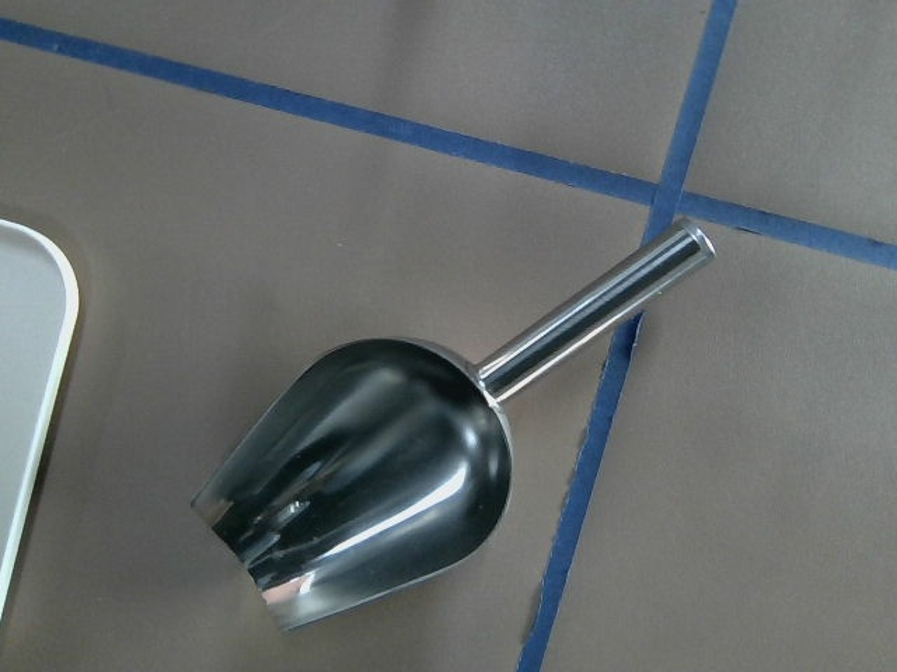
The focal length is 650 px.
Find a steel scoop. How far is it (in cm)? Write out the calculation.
Position in the image: (369, 482)
Edges: (245, 565), (699, 232)
Size in the image = √((699 - 245)² + (565 - 232)²) = 563 px
True size ≈ 23.5 cm
Depth = focal length × true size / size in the image = 650 × 23.5 / 563 = 27.1 cm
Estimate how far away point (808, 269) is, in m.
0.276
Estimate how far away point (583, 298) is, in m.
0.235
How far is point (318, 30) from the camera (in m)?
0.290
